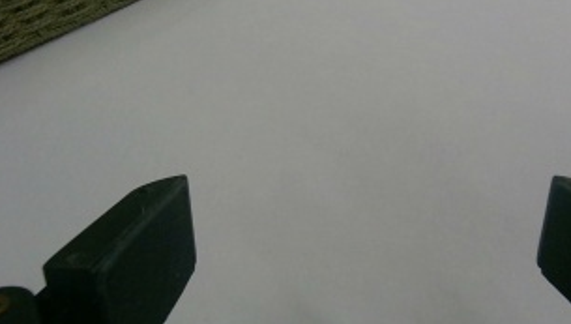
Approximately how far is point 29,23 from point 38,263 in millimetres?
200

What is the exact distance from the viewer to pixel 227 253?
219mm

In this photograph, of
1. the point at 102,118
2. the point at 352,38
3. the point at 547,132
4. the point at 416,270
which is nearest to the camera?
the point at 416,270

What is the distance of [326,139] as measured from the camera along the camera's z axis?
0.845ft

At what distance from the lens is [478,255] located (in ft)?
0.655

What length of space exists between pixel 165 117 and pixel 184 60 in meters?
0.058

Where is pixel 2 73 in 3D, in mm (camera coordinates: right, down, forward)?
(-211, -66, 331)

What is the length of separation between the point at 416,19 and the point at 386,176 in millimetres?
158

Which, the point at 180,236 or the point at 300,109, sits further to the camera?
the point at 300,109

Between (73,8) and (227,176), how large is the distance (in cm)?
20.9

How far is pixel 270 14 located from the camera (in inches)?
13.53

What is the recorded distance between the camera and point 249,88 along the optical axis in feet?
0.962

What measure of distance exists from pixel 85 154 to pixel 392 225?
0.647 feet

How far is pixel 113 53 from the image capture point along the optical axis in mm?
332

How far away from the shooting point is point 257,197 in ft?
0.779

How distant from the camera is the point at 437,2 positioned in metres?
0.333

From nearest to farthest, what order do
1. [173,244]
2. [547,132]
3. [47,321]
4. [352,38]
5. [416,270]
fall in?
[47,321]
[173,244]
[416,270]
[547,132]
[352,38]

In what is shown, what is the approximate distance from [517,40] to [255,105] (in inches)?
8.01

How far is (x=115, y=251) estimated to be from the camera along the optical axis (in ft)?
0.222

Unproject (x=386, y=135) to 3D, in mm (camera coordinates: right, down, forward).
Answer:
(64, -17, 254)

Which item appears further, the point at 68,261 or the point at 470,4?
the point at 470,4

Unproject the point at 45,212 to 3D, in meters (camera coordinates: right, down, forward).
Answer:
(-0.138, 0.030, 0.249)

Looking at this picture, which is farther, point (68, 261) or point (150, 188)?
point (150, 188)
